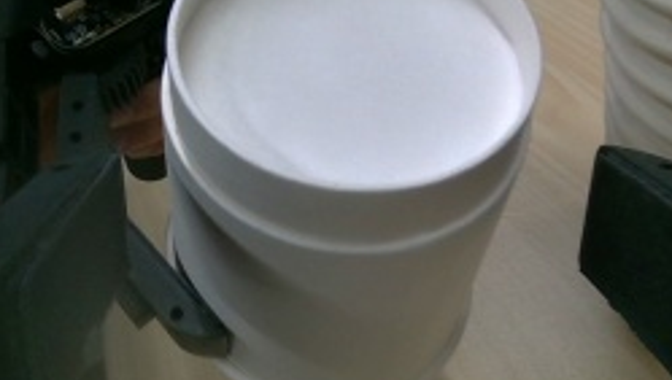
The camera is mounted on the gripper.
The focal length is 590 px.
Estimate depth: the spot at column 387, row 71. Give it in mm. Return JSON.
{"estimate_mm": 105}

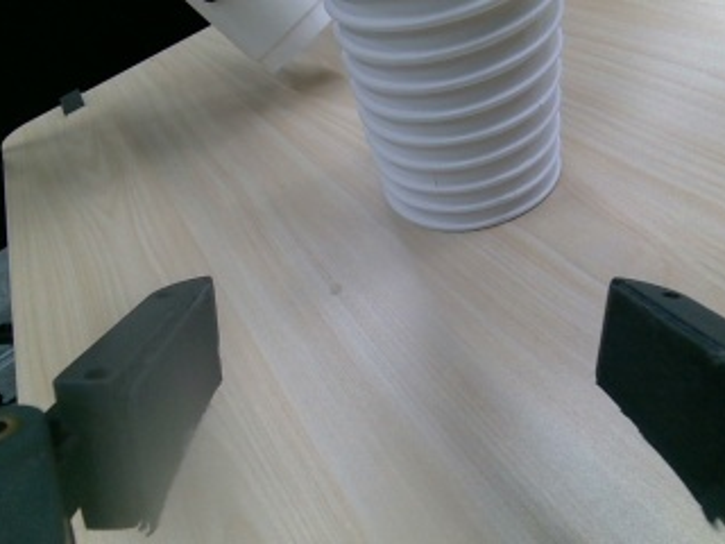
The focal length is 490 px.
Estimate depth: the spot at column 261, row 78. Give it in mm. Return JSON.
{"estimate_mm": 392}

